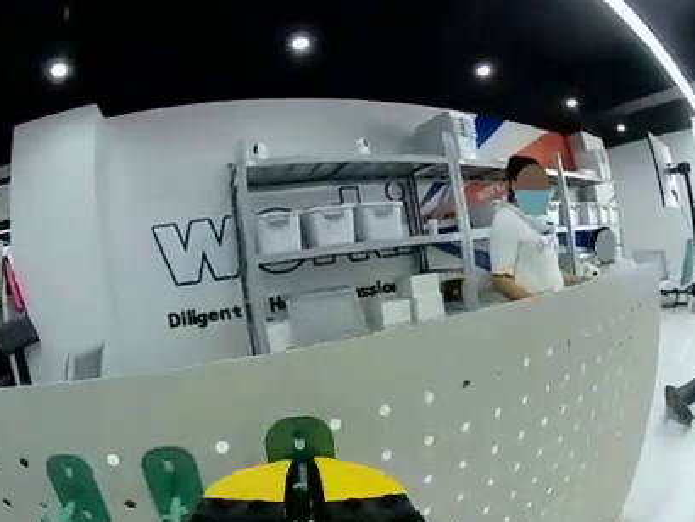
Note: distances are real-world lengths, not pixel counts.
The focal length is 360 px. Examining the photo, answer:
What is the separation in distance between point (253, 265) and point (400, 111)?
213.6 centimetres

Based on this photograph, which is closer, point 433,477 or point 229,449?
point 229,449

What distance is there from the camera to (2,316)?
1.457 m

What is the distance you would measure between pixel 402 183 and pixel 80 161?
251.9 cm

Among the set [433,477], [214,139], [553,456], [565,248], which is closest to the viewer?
[433,477]

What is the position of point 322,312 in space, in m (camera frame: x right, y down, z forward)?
(-0.145, 0.307, 2.114)

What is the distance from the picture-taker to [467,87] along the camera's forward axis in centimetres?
323.3

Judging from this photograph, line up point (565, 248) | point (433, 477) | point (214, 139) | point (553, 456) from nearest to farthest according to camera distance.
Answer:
point (433, 477)
point (553, 456)
point (214, 139)
point (565, 248)

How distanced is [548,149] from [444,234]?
271.2 cm

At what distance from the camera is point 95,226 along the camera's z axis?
74.02 inches

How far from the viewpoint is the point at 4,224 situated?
2073 millimetres

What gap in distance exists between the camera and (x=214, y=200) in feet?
7.990

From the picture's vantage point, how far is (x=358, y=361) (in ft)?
0.512

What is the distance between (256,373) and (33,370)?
2581 mm

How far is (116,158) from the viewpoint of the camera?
7.130ft

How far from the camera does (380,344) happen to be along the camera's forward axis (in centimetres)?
16.0

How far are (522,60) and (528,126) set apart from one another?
1.150 meters

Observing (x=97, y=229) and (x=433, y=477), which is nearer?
(x=433, y=477)

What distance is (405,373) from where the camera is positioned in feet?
0.541

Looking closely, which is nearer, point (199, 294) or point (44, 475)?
point (44, 475)

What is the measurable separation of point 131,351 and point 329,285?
1551mm

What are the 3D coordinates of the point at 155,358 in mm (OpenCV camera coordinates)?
(-1342, 675, 2191)

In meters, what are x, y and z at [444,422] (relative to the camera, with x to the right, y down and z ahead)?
(0.055, 0.084, 0.173)
